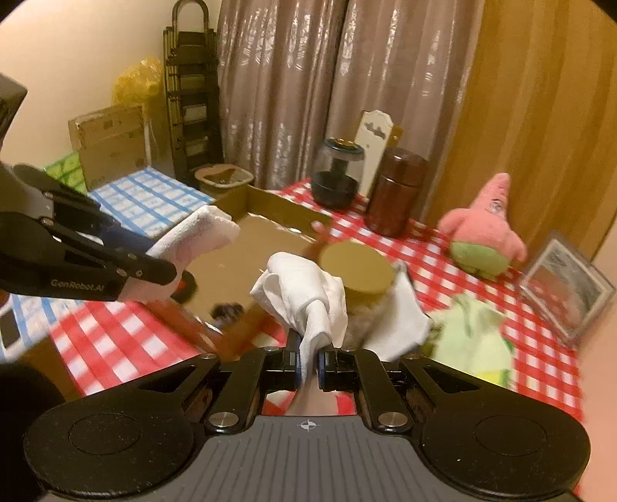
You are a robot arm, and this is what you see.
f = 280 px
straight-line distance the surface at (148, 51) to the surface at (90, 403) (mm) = 2222
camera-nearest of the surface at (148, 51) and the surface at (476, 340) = surface at (476, 340)
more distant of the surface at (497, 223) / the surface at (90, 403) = surface at (497, 223)
